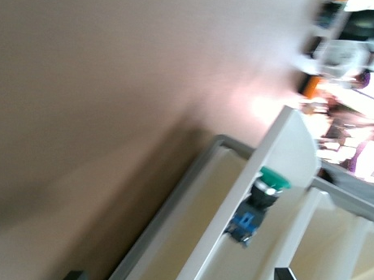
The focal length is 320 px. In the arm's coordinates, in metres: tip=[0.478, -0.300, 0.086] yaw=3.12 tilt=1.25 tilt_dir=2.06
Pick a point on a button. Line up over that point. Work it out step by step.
Button: at (259, 202)
Going straight down, the gripper lands at: (56, 187)
Offset right in the image ≈ 0.113 m
Offset up in the image ≈ -0.136 m
Image right, in the arm's axes = (cos(yaw), sin(yaw)) = (cos(3.12), sin(3.12)) = (-1.000, 0.022)
Image up, in the arm's axes = (-sin(yaw), cos(yaw)) = (-0.022, -1.000)
Move = offset right · image right + offset up · image up = 0.113 · (-1.000, 0.022) + (-0.136) · (-0.022, -1.000) = (-0.110, 0.138) m
Target = tip + move = (0.478, -0.300) + (-0.110, 0.138) = (0.368, -0.162) m
Distance to move = √((-0.110)² + 0.138²) = 0.176 m
Lined up before moving (within 0.02 m)? 0.176 ≥ 0.02, so no
